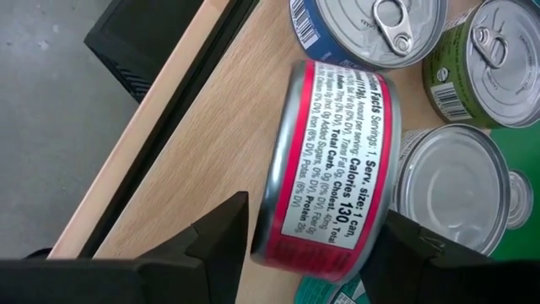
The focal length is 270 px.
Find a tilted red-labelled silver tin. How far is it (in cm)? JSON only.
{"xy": [329, 172], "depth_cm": 7.1}
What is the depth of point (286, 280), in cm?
16.4
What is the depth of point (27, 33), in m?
0.913
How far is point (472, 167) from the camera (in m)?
0.160
